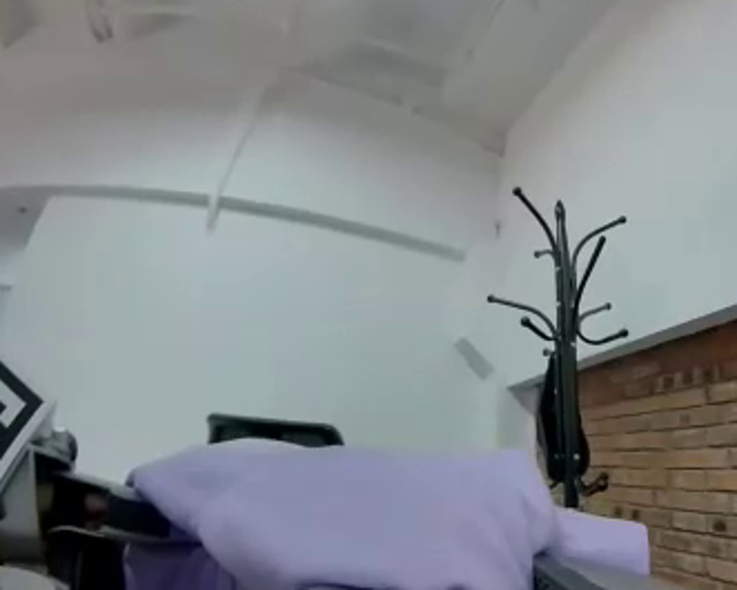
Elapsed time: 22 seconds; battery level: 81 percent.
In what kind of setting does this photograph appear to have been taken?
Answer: An indoor room, possibly an office
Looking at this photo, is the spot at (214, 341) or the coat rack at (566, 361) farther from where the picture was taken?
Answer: The spot at (214, 341) is further.
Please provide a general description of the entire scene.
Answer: The image shows an indoor space with pale walls, a high ceiling and a section of exposed brick on the right. A large piece of lavender fabric is draped across the foreground, with the top of a dark chair back visible behind it. A black stand with curved hooks rises on the right, and assorted dark items and a black-and-white patterned object appear at the lower left.
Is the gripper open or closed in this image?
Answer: The state of the gripper cannot be determined, as no gripper is clearly visible in the image.
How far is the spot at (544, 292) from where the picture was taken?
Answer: Around 123 cm.
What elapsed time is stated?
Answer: 22 seconds
